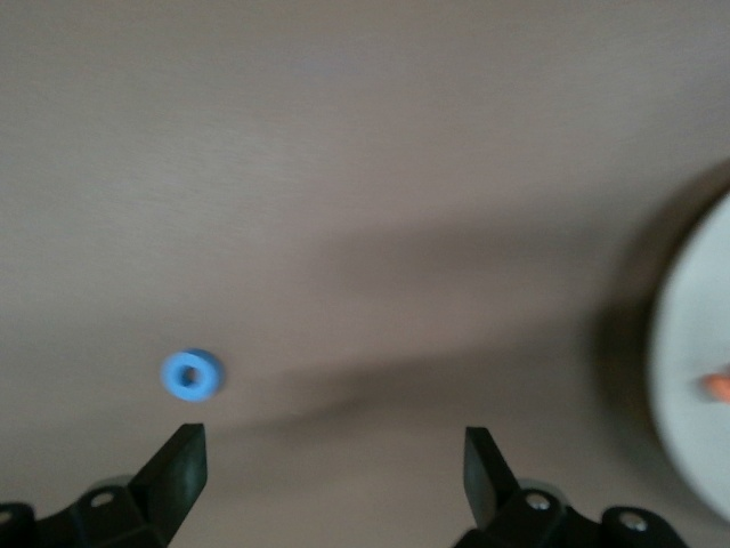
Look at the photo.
How far are pixel 558,112 and pixel 7,191 from each other (metres)?
Around 0.265 meters
Can you tell how far pixel 545,301 is from the camera (metres)?
Around 0.213 meters
Say how far pixel 266,88 is from pixel 545,301. Answer in metres.
Around 0.166 meters
does the camera sit more than 0.1 meters from pixel 378,385
Yes or no?
Yes
what is distance between pixel 378,385 and pixel 412,454
Answer in metres.
Around 0.042 meters
Guess how far pixel 266,88 is from the lens. Answer in metres.
Around 0.202 meters
